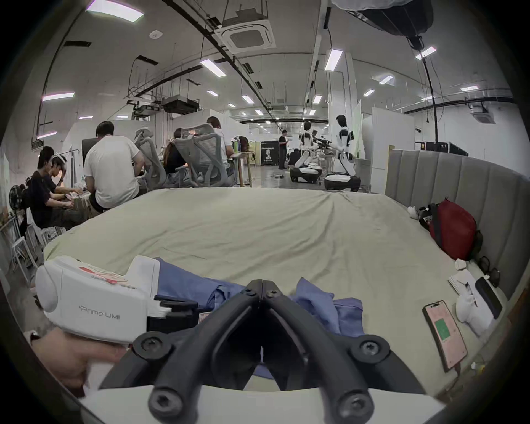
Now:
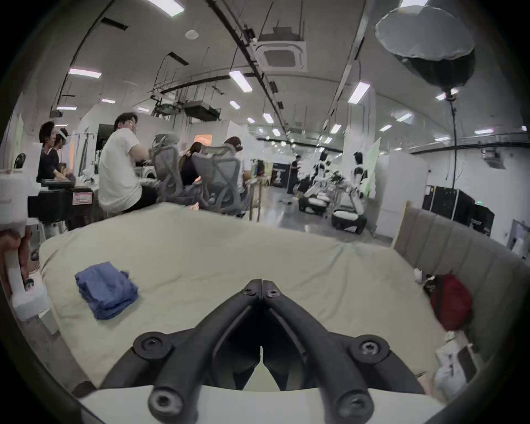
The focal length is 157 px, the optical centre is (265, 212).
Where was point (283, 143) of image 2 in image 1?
[268, 122]
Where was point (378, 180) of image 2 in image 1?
[366, 141]
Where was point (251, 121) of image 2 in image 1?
[232, 106]
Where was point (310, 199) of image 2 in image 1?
[300, 169]
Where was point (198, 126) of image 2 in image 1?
[179, 120]
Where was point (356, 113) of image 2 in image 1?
[335, 80]
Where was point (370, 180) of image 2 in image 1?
[358, 142]
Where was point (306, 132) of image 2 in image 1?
[289, 108]
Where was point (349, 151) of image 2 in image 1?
[333, 118]
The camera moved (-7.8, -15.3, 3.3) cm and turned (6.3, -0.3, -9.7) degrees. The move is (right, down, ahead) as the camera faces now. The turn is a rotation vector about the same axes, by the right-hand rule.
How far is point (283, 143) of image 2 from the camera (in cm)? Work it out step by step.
Same point in image 1: (268, 122)
Lens distortion: too large to triangulate
Estimated depth ≈ 758.9 cm
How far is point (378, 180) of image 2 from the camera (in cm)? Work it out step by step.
Same point in image 1: (366, 141)
Lens distortion: too large to triangulate
Estimated depth ≈ 286.6 cm
